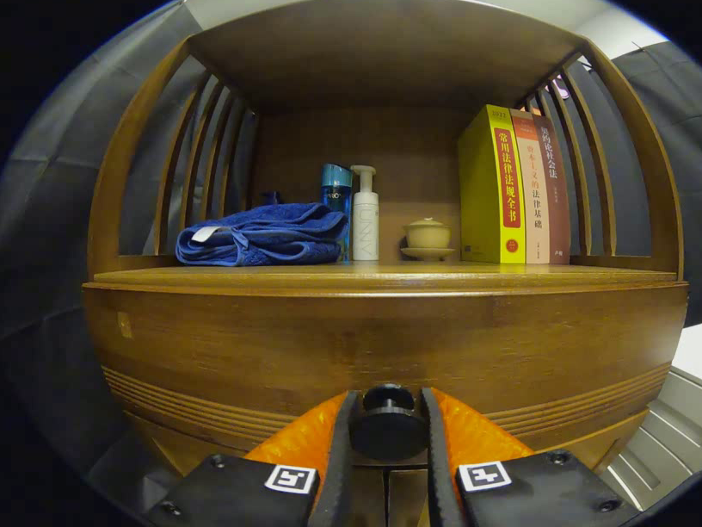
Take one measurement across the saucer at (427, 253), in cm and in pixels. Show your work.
True span ≈ 7.1 cm
Opposite edges: (403, 253), (447, 254)
Apparent span = √((447 − 403)² + (254 − 253)²) = 44 px
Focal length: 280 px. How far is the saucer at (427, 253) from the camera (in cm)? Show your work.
Distance from the camera = focal length × true span ÷ apparent span = 280 × 7.1 ÷ 44 = 45.2 cm
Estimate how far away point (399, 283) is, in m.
0.15
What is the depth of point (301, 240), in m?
0.27
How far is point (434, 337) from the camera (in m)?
0.15
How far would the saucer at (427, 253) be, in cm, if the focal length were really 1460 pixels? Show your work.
Distance from the camera = focal length × true span ÷ apparent span = 1460 × 7.1 ÷ 44 = 235.6 cm
